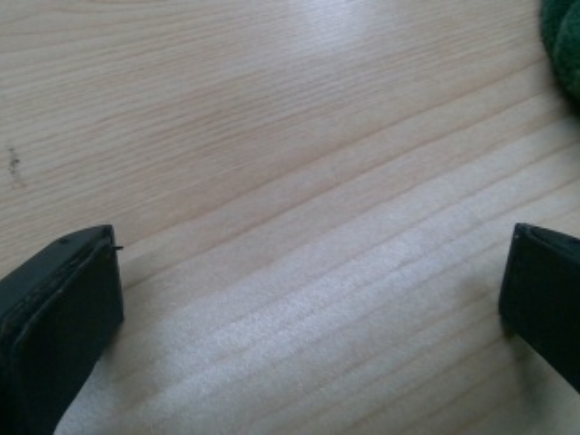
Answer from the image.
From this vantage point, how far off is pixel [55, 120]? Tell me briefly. Pixel [55, 120] has a depth from the camera of 11.8 centimeters.
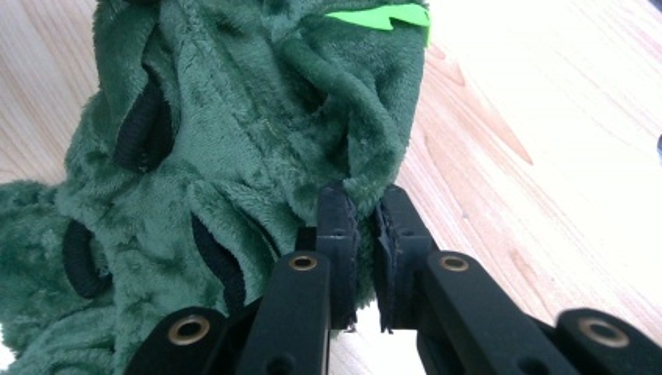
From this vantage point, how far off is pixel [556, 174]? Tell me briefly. Pixel [556, 174] has a depth from the camera of 22.9 centimeters.
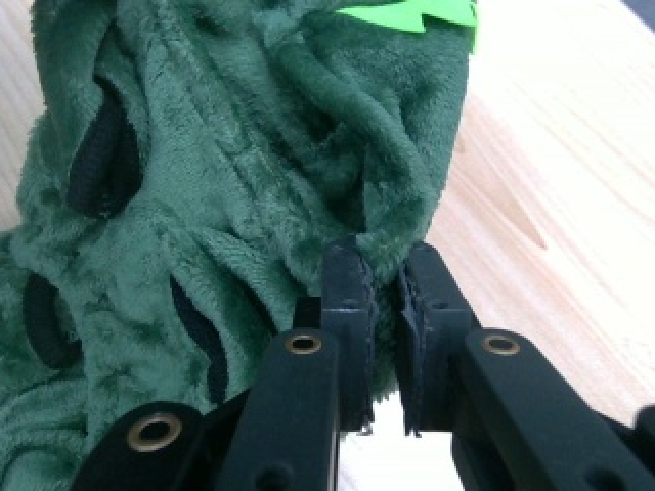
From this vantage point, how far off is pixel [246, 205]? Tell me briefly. Pixel [246, 205] has a depth from the camera of 10.6 centimeters.
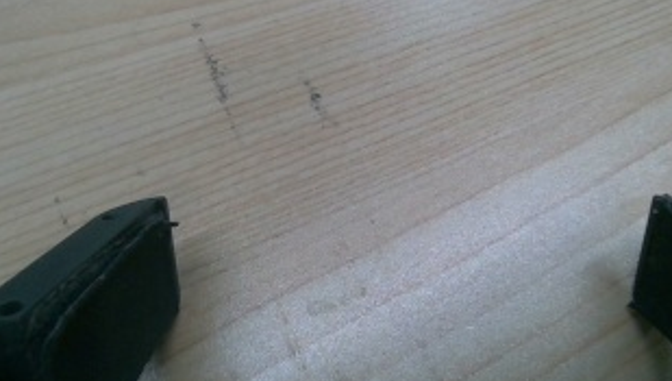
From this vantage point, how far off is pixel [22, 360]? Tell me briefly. Pixel [22, 360] has a depth from the camera of 5.3 centimeters.
